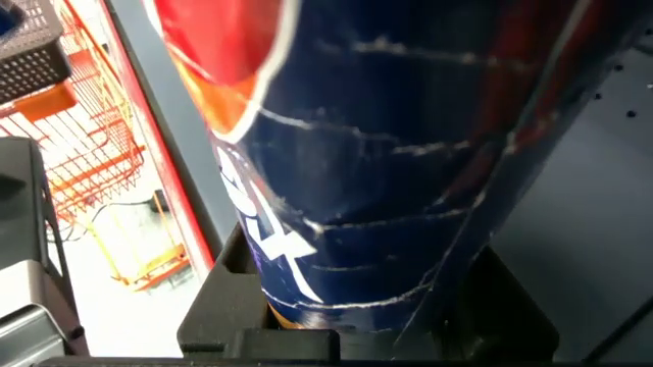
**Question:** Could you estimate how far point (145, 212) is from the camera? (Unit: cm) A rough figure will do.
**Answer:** 136 cm.

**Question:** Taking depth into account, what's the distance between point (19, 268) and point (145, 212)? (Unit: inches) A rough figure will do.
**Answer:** Straight line: 45 in.

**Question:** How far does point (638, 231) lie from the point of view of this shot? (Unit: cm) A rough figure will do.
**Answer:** I'd say 22 cm.

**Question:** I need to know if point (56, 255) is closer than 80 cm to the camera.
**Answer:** Yes

